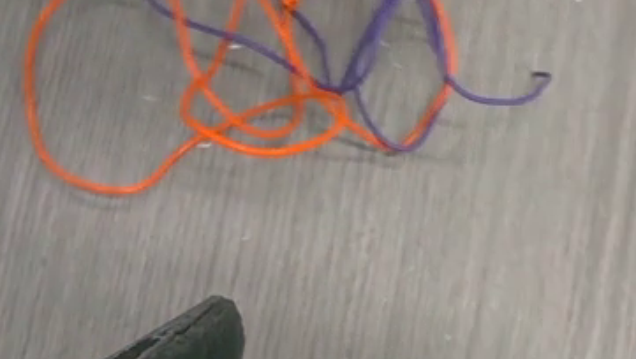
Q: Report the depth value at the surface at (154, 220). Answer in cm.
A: 25.8 cm
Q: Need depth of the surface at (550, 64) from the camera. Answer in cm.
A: 27.3 cm
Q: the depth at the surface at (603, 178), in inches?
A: 10.5 in
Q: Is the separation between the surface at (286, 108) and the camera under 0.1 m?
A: no
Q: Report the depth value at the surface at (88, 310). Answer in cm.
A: 25.4 cm
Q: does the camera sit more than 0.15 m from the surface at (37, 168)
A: yes
